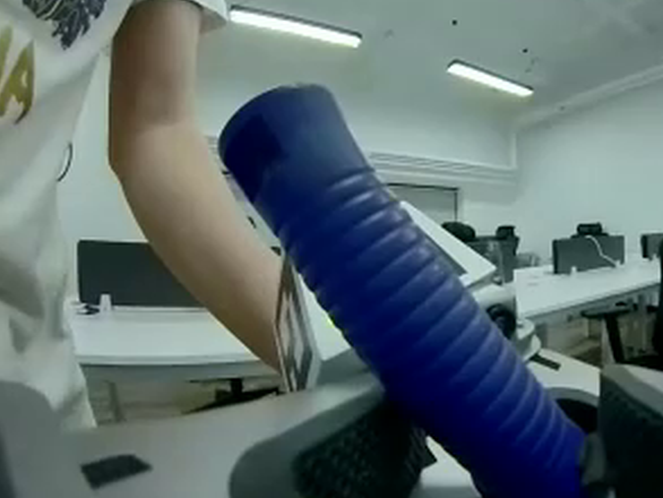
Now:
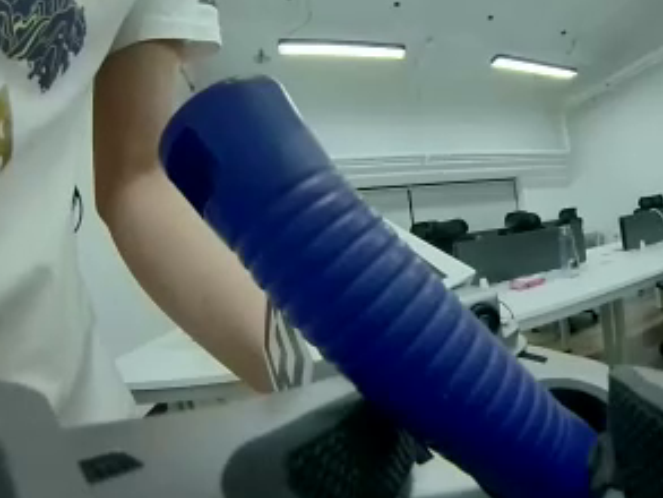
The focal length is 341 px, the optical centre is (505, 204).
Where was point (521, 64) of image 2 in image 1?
[478, 74]
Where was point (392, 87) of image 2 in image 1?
[343, 75]
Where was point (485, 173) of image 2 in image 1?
[427, 179]
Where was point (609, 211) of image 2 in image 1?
[545, 233]
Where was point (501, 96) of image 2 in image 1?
[453, 103]
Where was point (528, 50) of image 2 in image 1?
[486, 62]
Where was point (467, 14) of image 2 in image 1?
[431, 15]
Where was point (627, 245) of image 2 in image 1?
[558, 269]
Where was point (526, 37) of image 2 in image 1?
[486, 48]
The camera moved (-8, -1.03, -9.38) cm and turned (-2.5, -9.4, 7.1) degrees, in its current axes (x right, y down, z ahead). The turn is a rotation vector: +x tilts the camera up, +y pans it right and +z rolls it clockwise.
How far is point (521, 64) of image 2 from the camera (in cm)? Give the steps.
In image 1: (478, 74)
Lens distortion: small
Without the rotation = (478, 74) rotated by (2.5, 9.4, -7.1) degrees = (517, 58)
Shift in y = 58 − 64 = -6 px, too small to triangulate
Estimated depth ≈ 377.3 cm
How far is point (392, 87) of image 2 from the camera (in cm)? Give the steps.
In image 1: (343, 75)
Lens distortion: too large to triangulate
Estimated depth ≈ 434.3 cm
